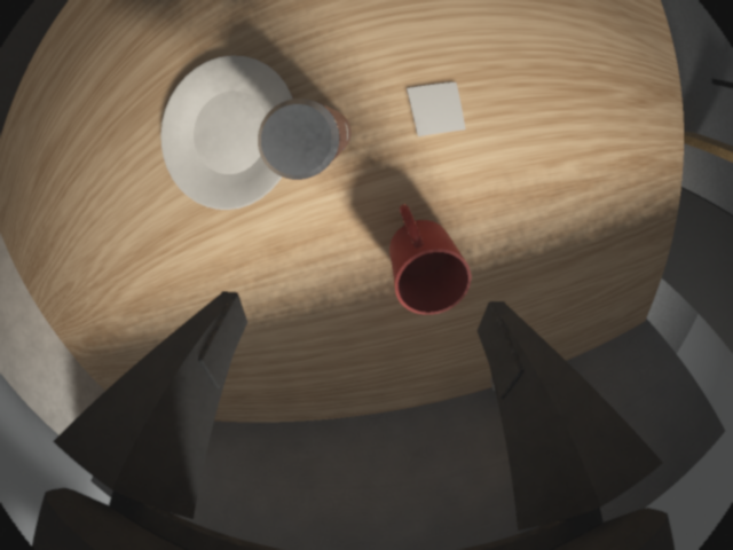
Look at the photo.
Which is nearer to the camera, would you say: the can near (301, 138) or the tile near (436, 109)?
The can

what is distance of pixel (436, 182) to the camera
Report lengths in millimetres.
Roughly 286 mm

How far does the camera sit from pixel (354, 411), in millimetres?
Roughly 540 mm

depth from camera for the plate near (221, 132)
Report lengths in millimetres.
Roughly 246 mm

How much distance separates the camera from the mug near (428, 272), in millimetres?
Roughly 344 mm

